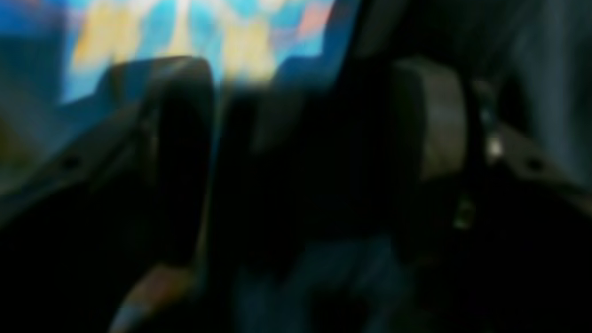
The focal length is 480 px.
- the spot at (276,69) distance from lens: 4 inches.
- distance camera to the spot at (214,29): 4 inches.
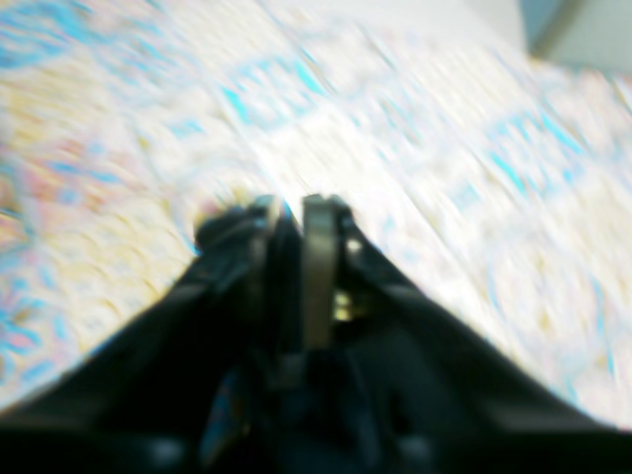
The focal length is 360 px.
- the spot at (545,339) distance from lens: 10 inches.
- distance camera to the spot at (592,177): 13 inches.
